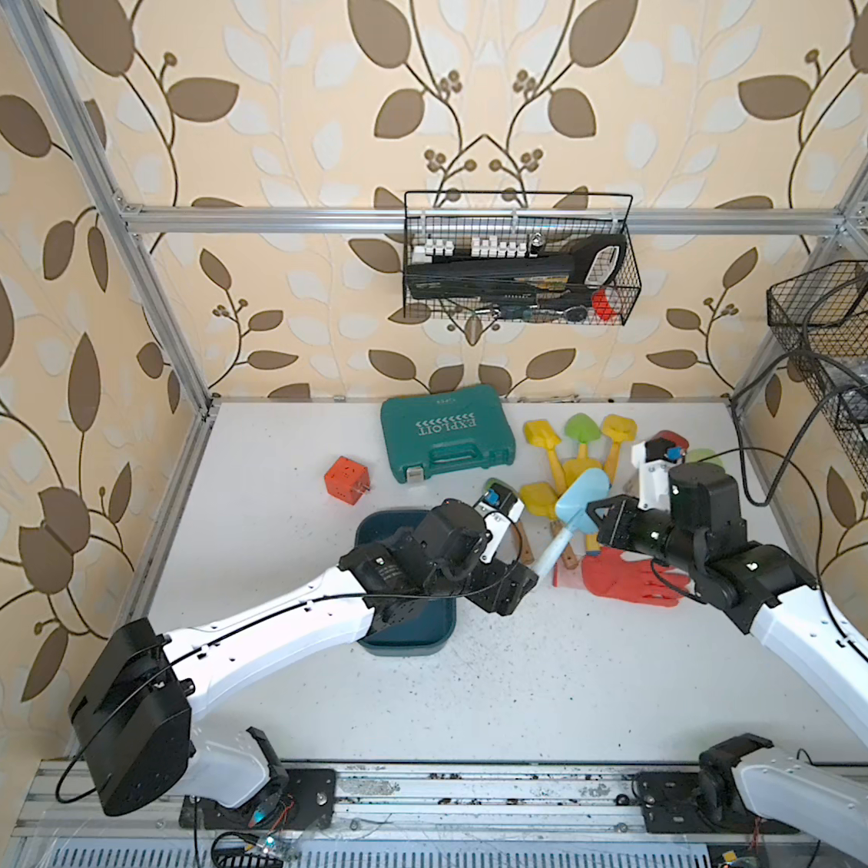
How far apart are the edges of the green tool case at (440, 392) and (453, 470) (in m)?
0.168
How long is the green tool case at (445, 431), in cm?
25.0
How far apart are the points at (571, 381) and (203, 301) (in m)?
0.761
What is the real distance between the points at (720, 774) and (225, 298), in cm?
107.6
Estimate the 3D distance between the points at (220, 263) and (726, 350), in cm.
100.3
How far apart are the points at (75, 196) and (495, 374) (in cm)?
80.3
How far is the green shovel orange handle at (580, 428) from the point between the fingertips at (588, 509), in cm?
40.7
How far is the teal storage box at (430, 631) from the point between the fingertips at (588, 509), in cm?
29.2
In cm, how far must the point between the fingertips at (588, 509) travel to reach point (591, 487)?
3.3
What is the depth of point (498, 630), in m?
0.908
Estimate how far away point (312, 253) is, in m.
1.001
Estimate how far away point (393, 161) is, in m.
0.878
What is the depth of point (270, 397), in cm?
126.7
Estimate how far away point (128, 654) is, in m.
0.429
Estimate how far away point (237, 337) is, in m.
1.146
